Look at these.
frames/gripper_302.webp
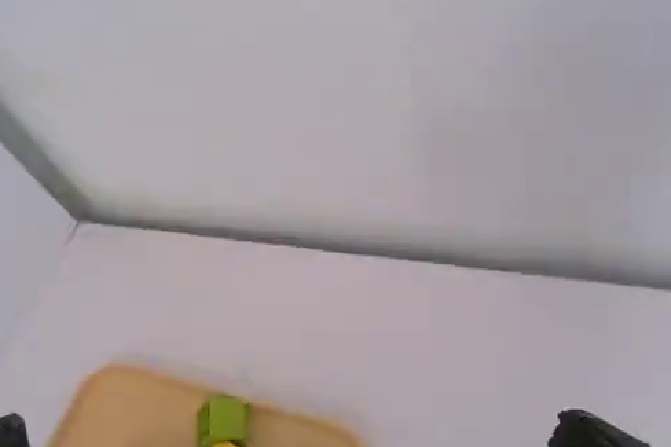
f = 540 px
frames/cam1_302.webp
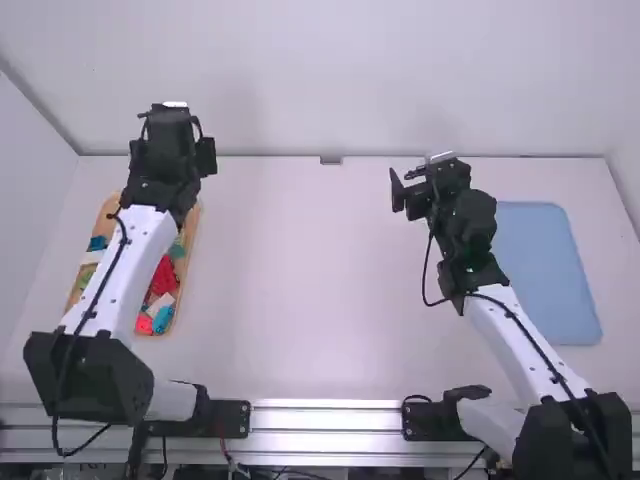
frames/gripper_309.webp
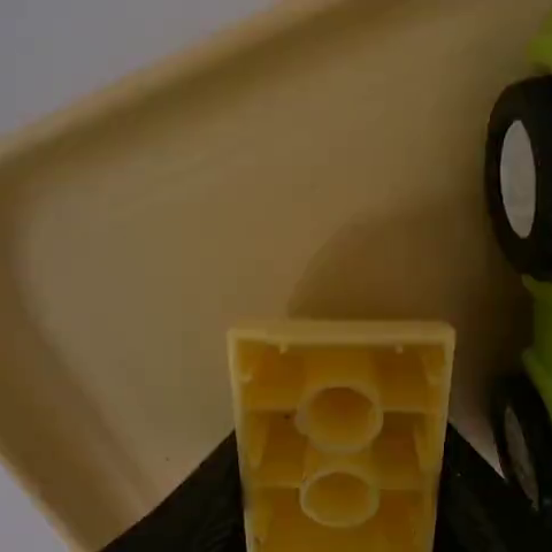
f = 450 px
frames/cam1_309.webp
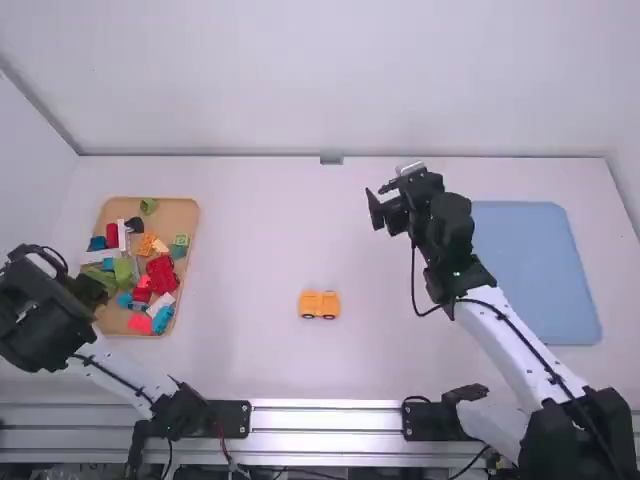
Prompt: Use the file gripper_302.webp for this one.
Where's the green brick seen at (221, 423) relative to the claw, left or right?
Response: left

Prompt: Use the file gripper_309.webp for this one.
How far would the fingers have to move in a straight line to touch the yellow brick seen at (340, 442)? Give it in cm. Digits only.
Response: 2.7

